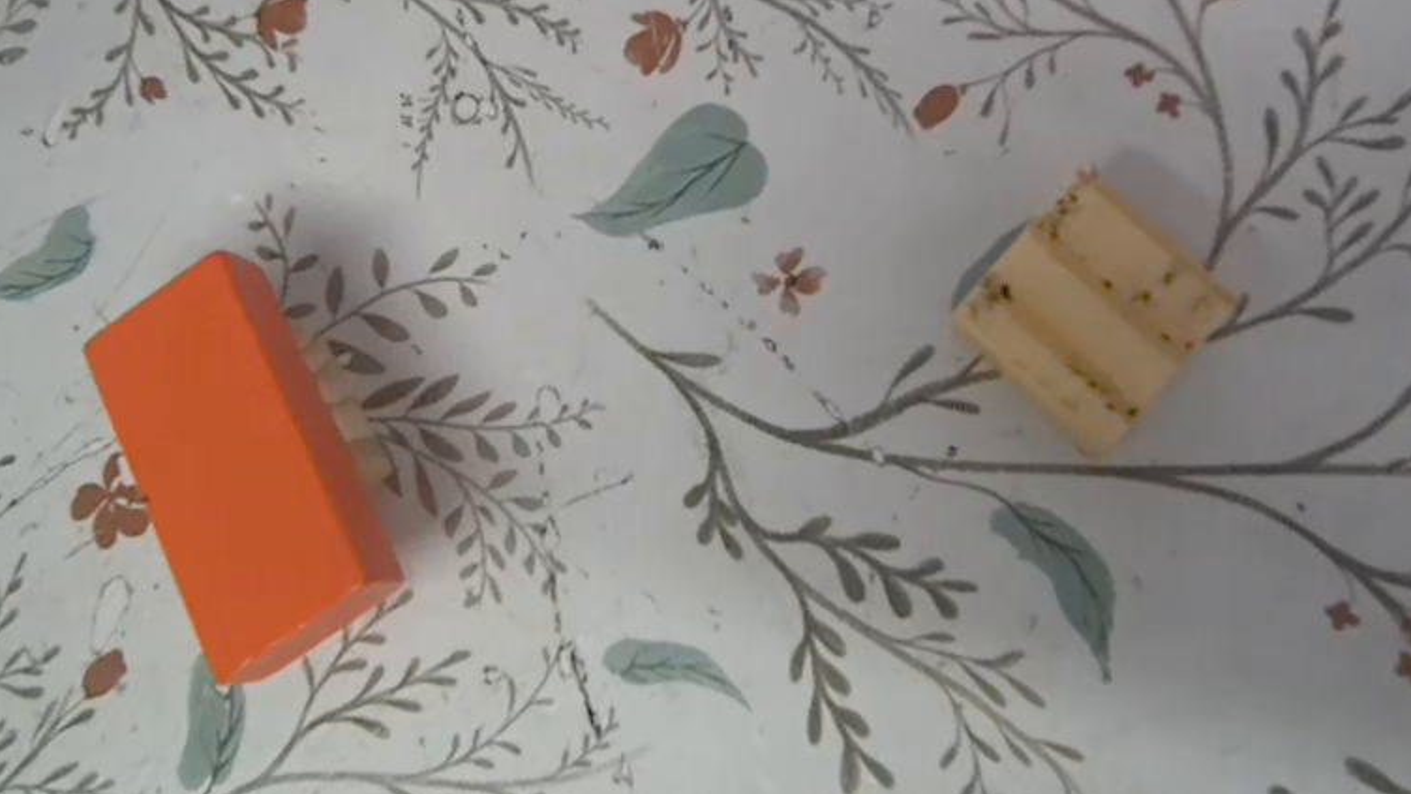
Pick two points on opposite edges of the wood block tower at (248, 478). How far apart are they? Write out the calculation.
Physical span ≈ 6.2 cm
Edges: (170, 283), (316, 645)
Apparent span = √((316 - 170)² + (645 - 283)²) = 390 px
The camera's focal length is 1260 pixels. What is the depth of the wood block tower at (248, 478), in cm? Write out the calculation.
Distance from the camera = focal length × physical span / apparent span = 1260 × 6.2 / 390 = 20.0 cm
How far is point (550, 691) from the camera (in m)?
0.21
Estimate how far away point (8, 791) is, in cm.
23.2
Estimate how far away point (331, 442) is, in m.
0.21
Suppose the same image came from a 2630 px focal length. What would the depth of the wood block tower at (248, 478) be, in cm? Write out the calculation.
Distance from the camera = focal length × physical span / apparent span = 2630 × 6.2 / 390 = 41.8 cm
